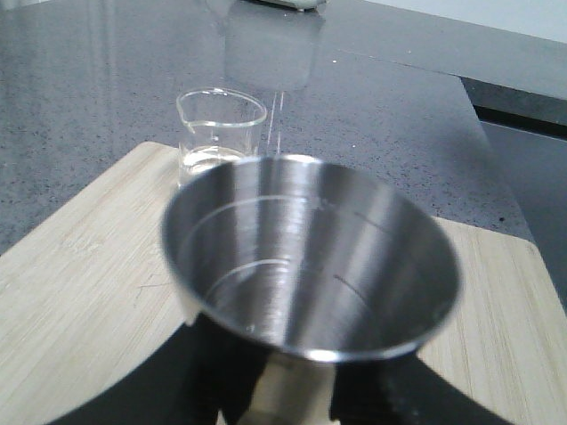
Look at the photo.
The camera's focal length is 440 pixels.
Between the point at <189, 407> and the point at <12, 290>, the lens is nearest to the point at <189, 407>.
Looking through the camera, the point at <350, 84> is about twenty-two inches away.
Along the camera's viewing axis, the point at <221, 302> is four inches out.
